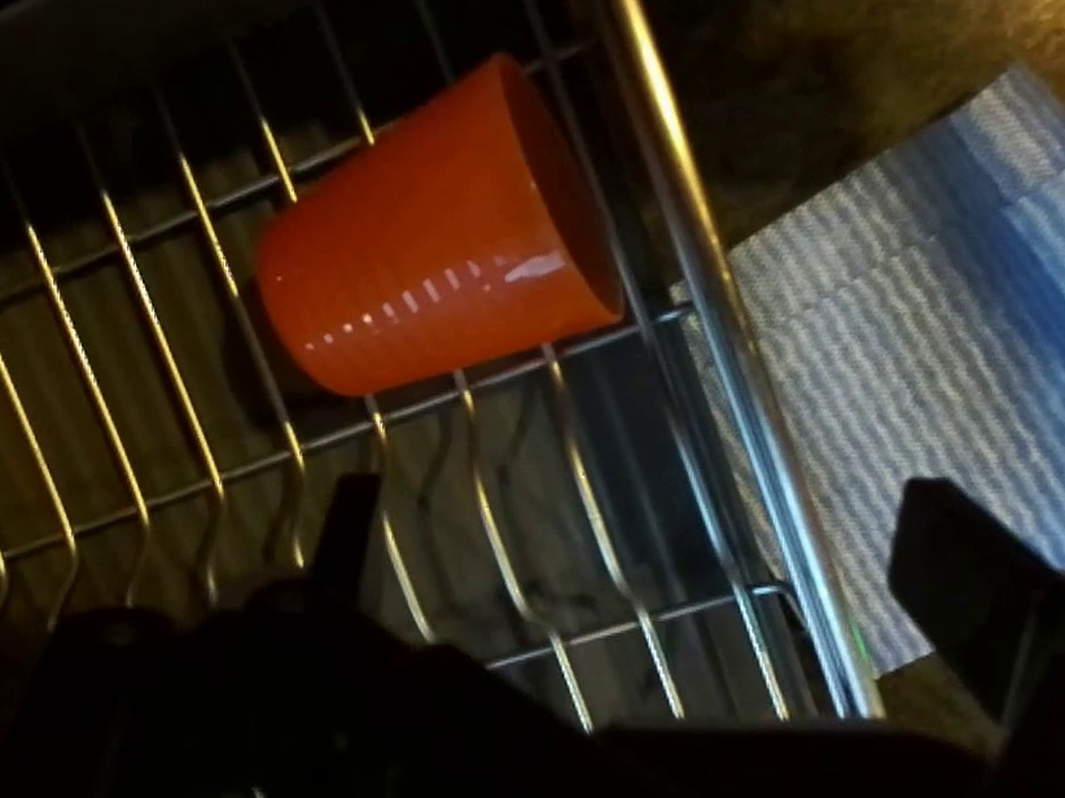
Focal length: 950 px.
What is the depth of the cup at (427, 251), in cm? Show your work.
Physical size ≈ 6.4 cm
Edge pixels: (373, 144), (485, 363)
Size in pixels = √((485 - 373)² + (363 - 144)²) = 246 px
Distance = focal length × physical size / size in pixels = 950 × 6.4 / 246 = 24.7 cm
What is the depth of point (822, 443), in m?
0.333
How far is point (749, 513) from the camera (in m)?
0.301
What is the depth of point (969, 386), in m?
0.321
